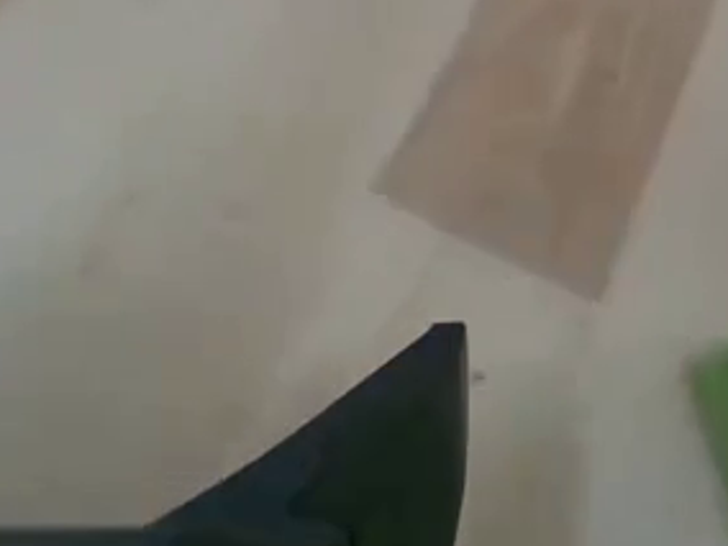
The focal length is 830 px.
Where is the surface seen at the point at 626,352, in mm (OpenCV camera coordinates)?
(49, 15, 148)

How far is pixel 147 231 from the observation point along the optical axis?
0.491 ft

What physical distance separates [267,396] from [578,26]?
0.099 m

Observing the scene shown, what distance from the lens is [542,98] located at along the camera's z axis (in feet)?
0.536

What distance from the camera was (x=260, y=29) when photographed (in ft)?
0.536

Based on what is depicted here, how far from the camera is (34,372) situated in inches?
5.57

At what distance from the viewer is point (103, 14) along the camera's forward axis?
0.531ft

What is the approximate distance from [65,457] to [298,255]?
4.7 centimetres

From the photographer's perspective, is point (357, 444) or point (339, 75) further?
point (339, 75)

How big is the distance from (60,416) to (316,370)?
1.54 inches

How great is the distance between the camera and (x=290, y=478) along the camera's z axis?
0.218 feet

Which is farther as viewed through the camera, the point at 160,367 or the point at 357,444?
the point at 160,367

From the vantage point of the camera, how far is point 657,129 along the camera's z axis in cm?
16.3

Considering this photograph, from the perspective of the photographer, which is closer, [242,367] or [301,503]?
[301,503]

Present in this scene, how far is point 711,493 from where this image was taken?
5.53 inches

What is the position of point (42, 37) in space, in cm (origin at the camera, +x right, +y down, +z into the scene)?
(-5.7, -4.3, 16.0)

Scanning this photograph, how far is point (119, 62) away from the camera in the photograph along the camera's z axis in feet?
0.522

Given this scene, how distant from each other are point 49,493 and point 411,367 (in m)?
0.074

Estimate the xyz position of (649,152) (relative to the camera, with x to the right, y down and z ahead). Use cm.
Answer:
(5.9, -2.5, 16.1)
